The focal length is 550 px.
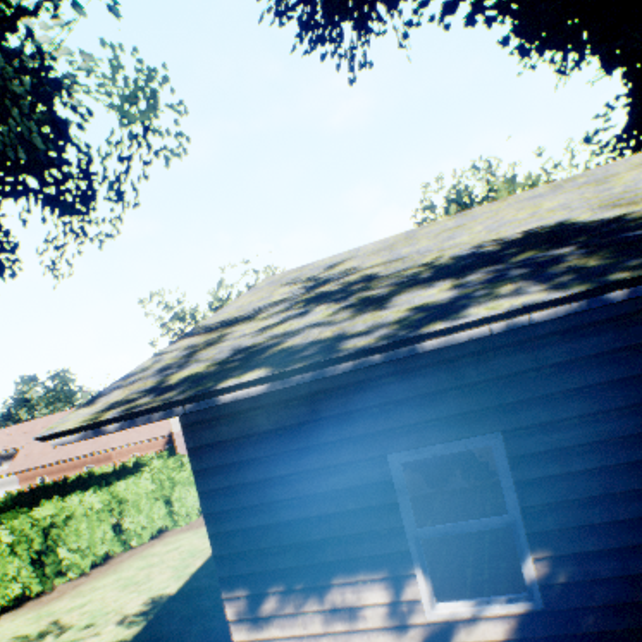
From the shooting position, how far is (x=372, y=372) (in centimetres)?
513

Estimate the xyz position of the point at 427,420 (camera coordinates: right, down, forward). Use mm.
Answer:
(968, 936, 4949)

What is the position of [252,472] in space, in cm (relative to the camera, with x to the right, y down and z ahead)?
(-71, 156, 542)

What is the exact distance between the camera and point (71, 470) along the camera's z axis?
43.6 meters

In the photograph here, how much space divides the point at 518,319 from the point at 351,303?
2152 mm

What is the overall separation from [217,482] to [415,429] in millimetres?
2135

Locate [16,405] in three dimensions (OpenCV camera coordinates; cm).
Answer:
(-3466, 987, 6126)

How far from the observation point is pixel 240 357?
4918 millimetres

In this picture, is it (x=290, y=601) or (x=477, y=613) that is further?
(x=290, y=601)

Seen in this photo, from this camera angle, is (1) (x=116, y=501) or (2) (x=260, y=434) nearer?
(2) (x=260, y=434)

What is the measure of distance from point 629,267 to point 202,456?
13.6ft

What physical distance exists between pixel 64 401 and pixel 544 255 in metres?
65.0

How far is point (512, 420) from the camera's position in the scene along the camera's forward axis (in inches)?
186

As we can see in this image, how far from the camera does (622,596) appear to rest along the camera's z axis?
4.37 metres

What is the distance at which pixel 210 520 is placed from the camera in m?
5.52

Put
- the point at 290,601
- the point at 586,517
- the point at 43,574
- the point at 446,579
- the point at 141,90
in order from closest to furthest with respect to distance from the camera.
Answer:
the point at 586,517 → the point at 290,601 → the point at 446,579 → the point at 43,574 → the point at 141,90

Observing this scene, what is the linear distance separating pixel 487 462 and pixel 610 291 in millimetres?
11706

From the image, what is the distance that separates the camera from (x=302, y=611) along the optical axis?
16.9 ft

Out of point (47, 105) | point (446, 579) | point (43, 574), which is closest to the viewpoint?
point (446, 579)

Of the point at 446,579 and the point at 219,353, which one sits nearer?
the point at 219,353

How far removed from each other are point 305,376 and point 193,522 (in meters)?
17.6

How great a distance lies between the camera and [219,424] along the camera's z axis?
18.2ft

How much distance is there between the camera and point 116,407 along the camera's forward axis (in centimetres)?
468
